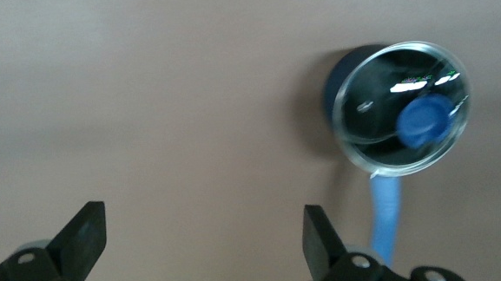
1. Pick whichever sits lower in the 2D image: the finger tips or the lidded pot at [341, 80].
the finger tips
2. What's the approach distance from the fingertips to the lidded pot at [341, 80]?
~27.7 centimeters
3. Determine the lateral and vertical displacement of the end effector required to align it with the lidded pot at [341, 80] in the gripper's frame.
right: 15.9 centimeters, up: 5.9 centimeters
